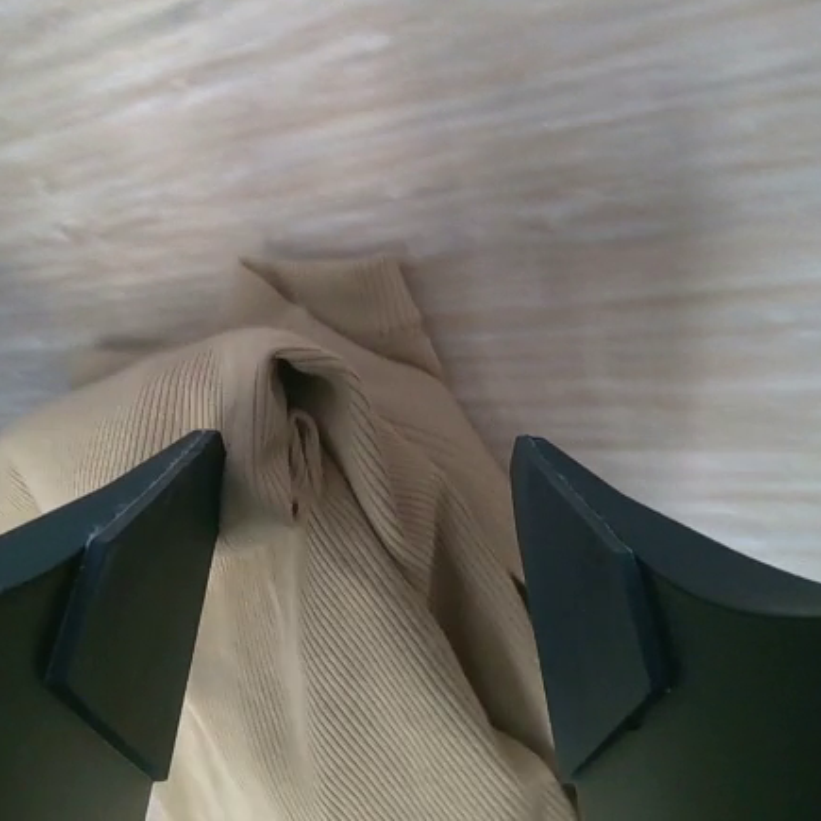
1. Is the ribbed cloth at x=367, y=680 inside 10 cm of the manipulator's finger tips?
yes
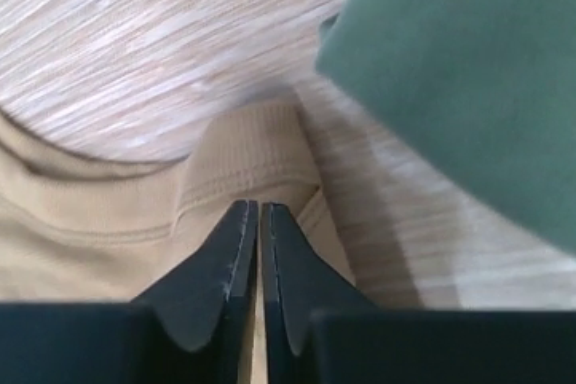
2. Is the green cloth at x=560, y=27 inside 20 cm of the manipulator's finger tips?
yes
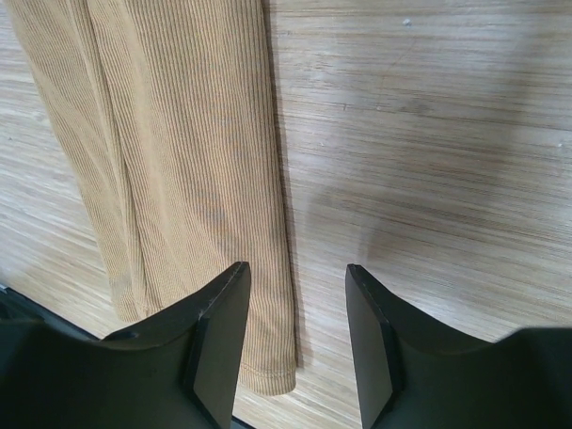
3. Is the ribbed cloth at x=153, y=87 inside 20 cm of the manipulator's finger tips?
yes
